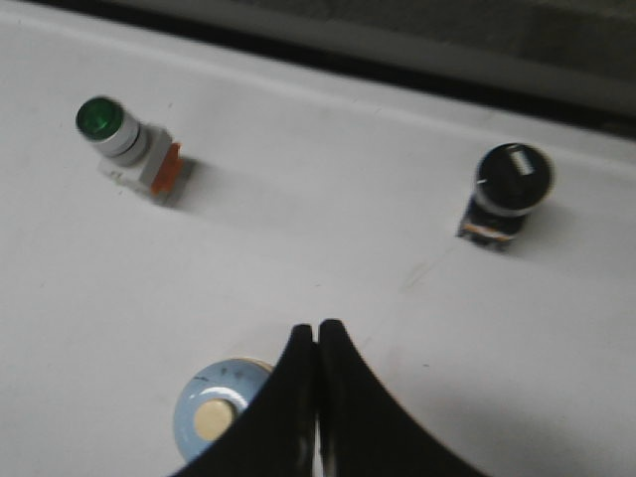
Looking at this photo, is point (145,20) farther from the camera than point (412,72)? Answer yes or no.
Yes.
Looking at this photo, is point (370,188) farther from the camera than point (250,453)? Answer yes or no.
Yes.
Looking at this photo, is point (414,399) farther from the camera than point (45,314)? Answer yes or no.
No.
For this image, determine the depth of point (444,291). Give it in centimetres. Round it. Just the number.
29
